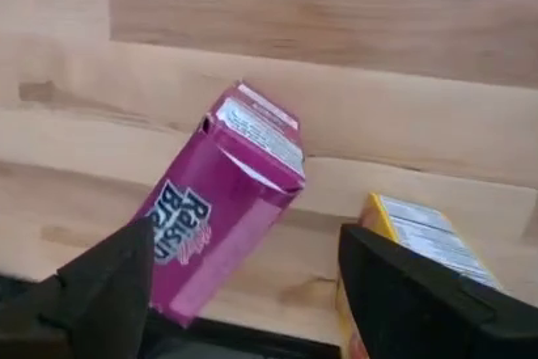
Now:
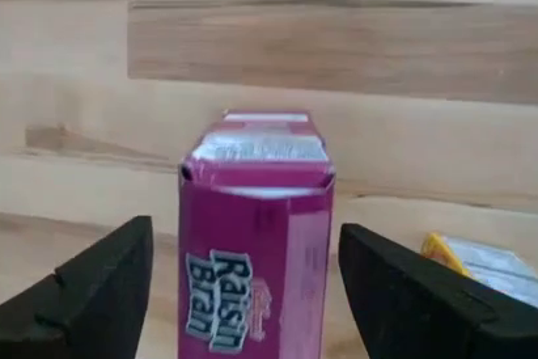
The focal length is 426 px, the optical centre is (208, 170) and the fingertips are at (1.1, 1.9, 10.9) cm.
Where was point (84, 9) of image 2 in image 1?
out of view
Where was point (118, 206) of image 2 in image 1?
[102, 157]
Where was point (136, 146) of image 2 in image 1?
[118, 103]
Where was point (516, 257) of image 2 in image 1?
[440, 215]
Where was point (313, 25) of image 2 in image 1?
out of view
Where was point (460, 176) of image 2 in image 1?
[398, 142]
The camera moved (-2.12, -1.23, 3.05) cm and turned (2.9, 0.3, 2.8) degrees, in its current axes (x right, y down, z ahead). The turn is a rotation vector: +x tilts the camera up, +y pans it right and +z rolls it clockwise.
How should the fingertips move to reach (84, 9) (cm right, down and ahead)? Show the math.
Same point in image 1: out of view, so can't triangulate
Depth ≈ 22.6 cm
Right of the camera = (x - centre x) · depth / focal length = (84 - 208) · 22.6 / 426 = -6.6 cm
Down from the camera = (y - centre y) · depth / focal length = (9 - 170) · 22.6 / 426 = -8.5 cm
From the fingertips = (right, down, depth) - fingertips = (-6.6, -8.5, 22.6) - (1.1, 1.9, 10.9) = (-7.7, -10.4, 11.7) cm
Between the fingers? no
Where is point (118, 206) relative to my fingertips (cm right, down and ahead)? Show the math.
Same point in image 1: (102, 157)
Lens distortion: small
Without the rotation = (102, 157) rotated by (-2.9, -0.3, -2.8) degrees = (100, 184)
Shift in y = 184 - 206 = -22 px
Pixels from centre = 184 - 170 = 14 px
Depth = (focal length · move down - pixels from centre · move ahead) / shift = (426 · (-1.23) - 14 · 3.05) / (-22) = (-523.98 - 42.7) / (-22) = -566.68 / (-22) = 25.8 cm
Right of the camera = (x - centre x) · depth / focal length = (118 - 208) · 25.8 / 426 = -5.5 cm
Down from the camera = (y - centre y) · depth / focal length = (206 - 170) · 25.8 / 426 = 2.2 cm
From the fingertips = (right, down, depth) - fingertips = (-5.5, 2.2, 25.8) - (1.1, 1.9, 10.9) = (-6.6, 0.3, 14.9) cm
Between the fingers? no
